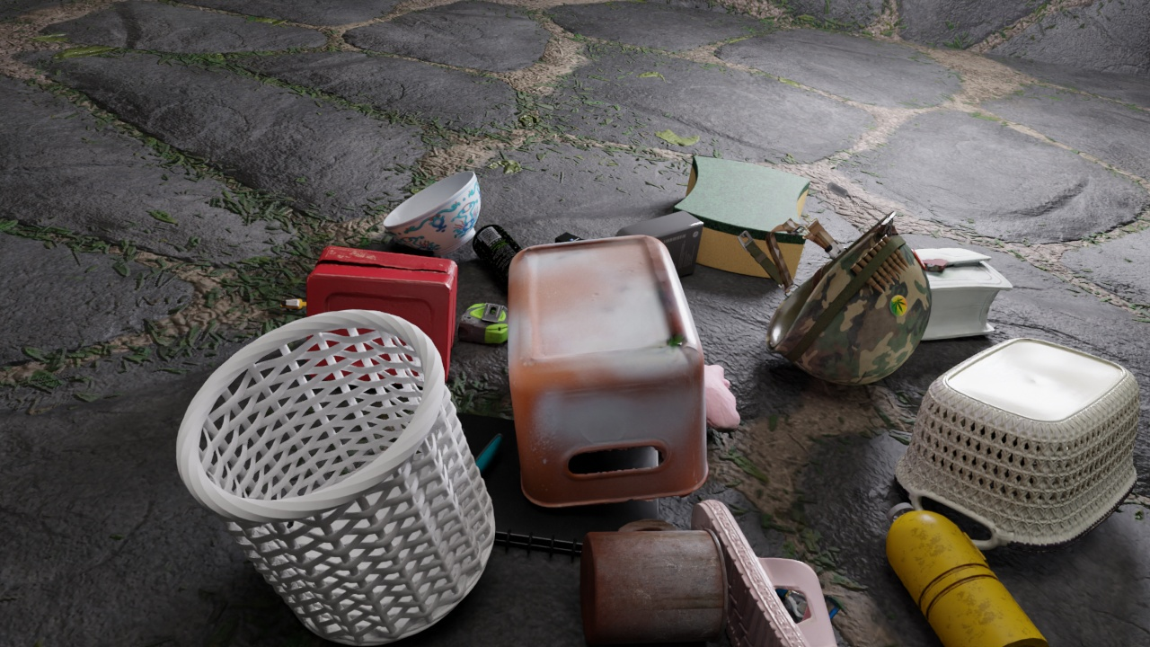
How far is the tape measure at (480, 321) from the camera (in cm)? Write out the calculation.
Edge pixels: (458, 324), (507, 324)
Physical size across the line of sight ~ 6.0 cm
Apparent size = 507 - 458 = 49 px
Focal length ~ 820 px
Distance = focal length * physical size / apparent size = 820 * 6.0 / 49 = 100.4 cm
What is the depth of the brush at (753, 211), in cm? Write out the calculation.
Edge pixels: (674, 205), (804, 205)
Physical size across the line of sight ~ 20.4 cm
Apparent size = 804 - 674 = 130 px
Distance = focal length * physical size / apparent size = 820 * 20.4 / 130 = 128.7 cm
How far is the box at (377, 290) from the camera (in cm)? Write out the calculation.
Edge pixels: (306, 311), (456, 311)
Physical size across the line of sight ~ 16.6 cm
Apparent size = 456 - 306 = 150 px
Distance = focal length * physical size / apparent size = 820 * 16.6 / 150 = 90.7 cm
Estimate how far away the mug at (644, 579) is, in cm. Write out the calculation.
Edge pixels: (580, 587), (727, 587)
Physical size across the line of sight ~ 12.2 cm
Apparent size = 727 - 580 = 147 px
Distance = focal length * physical size / apparent size = 820 * 12.2 / 147 = 68.1 cm
